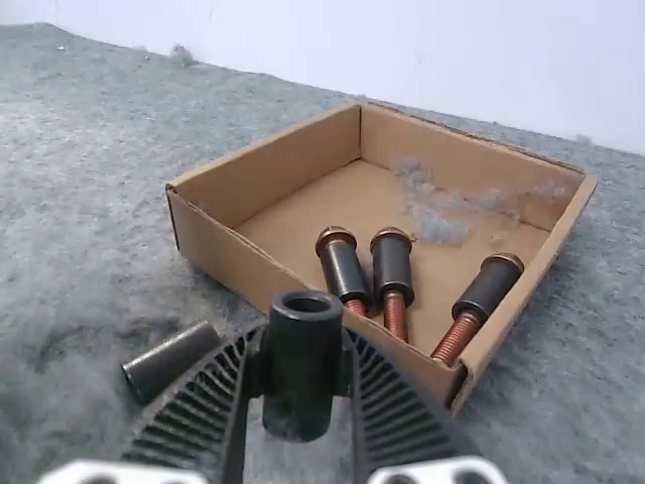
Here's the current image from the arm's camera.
1. Identify whichever of point (324,247) and the gripped sleeve near (300,383) lies farther from the camera.
point (324,247)
2. Give me the range from the camera to point (226,240). No need to be exact. Say it as you would aloud.
twenty centimetres
3. what is distance of point (235,127) to the camera
No need to be exact. Say it as you would aloud.
thirty-five centimetres
4. Depth to point (537,116), please. No need to be exact. Say it as you would aloud.
thirty-eight centimetres
